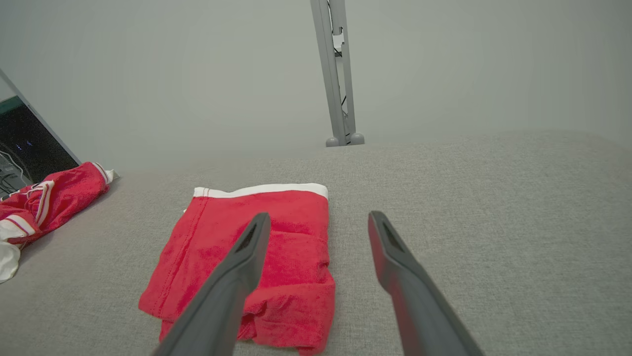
Who is nearer to the camera, pixel (115, 234) or pixel (223, 204)?
(a) pixel (223, 204)
(b) pixel (115, 234)

a

How far off is pixel (324, 133) from whoever took this picture?
(a) 71.1 cm
(b) 151.7 cm

a

Depth to pixel (229, 236), please.
(a) 22.2 cm
(b) 10.5 cm

a

Quick one: depth of pixel (93, 42)?
(a) 61.1 cm
(b) 94.5 cm

a

I'm checking: pixel (496, 111) further than 100 cm from the camera?
(a) Yes
(b) No

b

